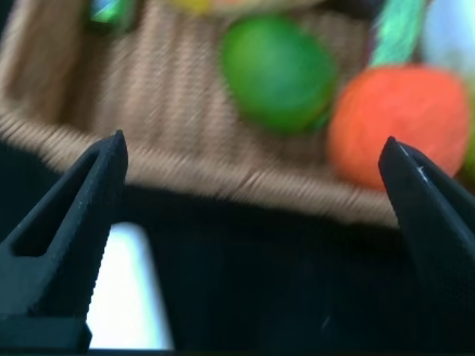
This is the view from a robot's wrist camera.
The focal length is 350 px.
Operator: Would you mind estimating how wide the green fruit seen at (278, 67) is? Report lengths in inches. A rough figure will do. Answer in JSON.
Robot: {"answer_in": 3}
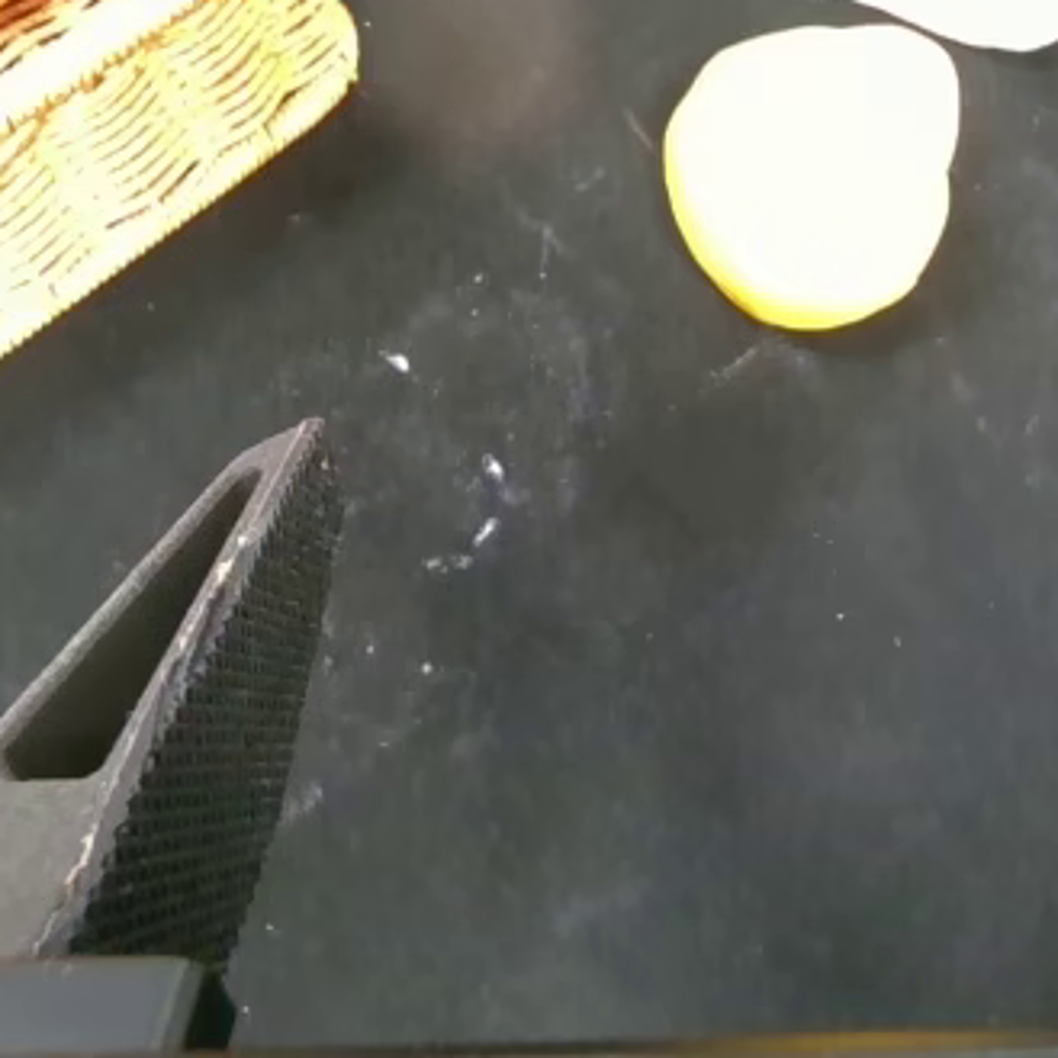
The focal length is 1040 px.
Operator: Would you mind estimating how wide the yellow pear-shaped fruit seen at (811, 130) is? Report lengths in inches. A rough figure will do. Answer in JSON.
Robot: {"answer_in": 3}
